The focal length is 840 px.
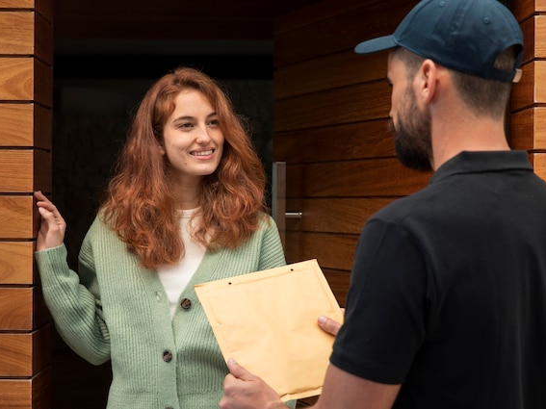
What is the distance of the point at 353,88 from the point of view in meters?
3.28

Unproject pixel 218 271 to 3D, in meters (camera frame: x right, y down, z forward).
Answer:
(-0.15, 0.19, 2.34)

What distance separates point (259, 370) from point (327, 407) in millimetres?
591

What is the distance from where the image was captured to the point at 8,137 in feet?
7.88

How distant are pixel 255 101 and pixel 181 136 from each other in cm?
409

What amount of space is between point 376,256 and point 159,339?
4.08ft

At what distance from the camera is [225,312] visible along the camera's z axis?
1843 mm

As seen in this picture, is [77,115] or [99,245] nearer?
[99,245]

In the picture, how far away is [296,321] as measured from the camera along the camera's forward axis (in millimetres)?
1882

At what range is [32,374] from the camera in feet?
7.89

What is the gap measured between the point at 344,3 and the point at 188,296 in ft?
5.03

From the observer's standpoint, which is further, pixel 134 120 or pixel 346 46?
pixel 346 46

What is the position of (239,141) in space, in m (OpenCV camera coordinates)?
(-0.10, -0.19, 2.49)

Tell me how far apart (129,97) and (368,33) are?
3.68 metres

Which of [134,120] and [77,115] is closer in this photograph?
[134,120]

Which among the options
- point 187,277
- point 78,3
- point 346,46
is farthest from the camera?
point 78,3

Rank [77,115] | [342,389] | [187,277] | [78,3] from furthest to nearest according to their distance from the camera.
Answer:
[77,115] → [78,3] → [187,277] → [342,389]

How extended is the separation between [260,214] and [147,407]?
0.64 metres

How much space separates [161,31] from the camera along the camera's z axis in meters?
4.73

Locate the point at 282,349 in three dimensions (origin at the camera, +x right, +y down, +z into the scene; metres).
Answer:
(0.02, 0.32, 1.83)

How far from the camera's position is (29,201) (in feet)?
7.83

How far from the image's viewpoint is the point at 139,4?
13.9 feet

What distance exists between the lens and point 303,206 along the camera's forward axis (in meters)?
3.59
